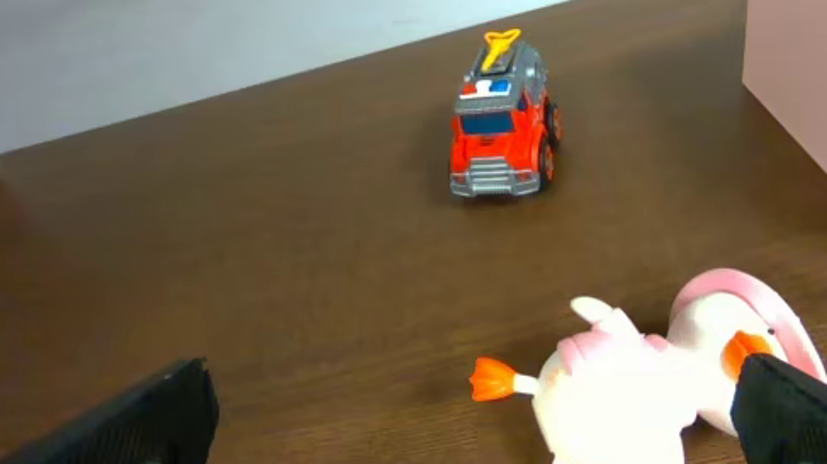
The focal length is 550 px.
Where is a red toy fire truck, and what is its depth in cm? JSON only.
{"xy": [505, 123], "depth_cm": 32.3}
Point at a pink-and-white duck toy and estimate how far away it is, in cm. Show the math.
Pixel: (625, 384)
Edge pixels: (548, 442), (780, 298)
Apparent size = √((780 - 548)² + (442 - 298)²) = 273 px
Real size ≈ 10.1 cm
Distance = focal length × real size / apparent size = 550 × 10.1 / 273 = 20.3 cm
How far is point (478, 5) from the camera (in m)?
0.576
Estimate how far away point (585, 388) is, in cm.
19.3
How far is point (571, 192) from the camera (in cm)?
34.6
